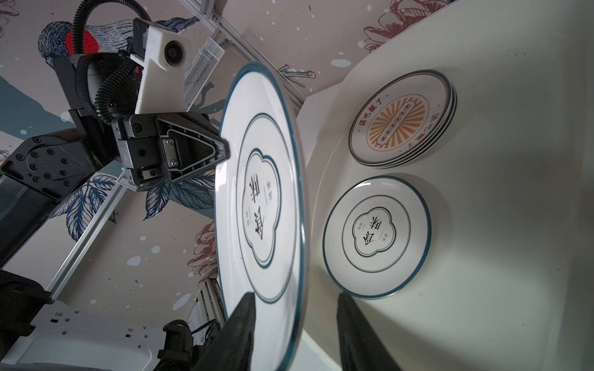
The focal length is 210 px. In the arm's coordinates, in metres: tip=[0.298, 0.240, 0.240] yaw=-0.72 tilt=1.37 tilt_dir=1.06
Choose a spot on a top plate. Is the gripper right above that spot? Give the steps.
Top plate: pixel (409, 104)
Where the gripper would land: (293, 301)
Error right in the image ≈ 0.102 m
Error up in the image ≈ 0.316 m
Image right, in the arm's axes = (cos(yaw), sin(yaw)) = (cos(-0.72), sin(-0.72)) = (0.752, -0.659)
Image up, in the arm's axes = (-sin(yaw), cos(yaw)) = (0.659, 0.752)
Move = error right × image right + error up × image up = 0.102 × (0.752, -0.659) + 0.316 × (0.659, 0.752) = (0.285, 0.170) m
New position = tip + move = (0.298, 0.240) + (0.285, 0.170) = (0.583, 0.410) m
Distance to move = √(0.285² + 0.170²) = 0.332 m
Lined up (within 0.02 m)? 0.332 ≥ 0.02, so no
